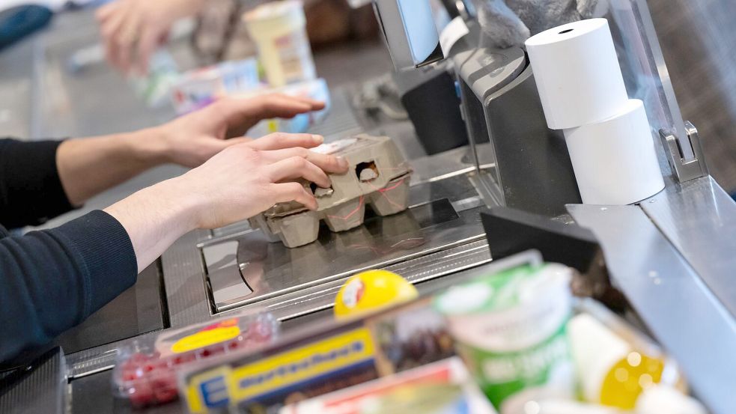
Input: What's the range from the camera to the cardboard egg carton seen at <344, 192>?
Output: The z-distance from the camera to the cardboard egg carton seen at <344, 192> is 122.6 centimetres.
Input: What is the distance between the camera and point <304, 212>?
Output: Point <304, 212> sits 122.8 centimetres from the camera.
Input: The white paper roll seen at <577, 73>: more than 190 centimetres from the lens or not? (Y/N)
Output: N.
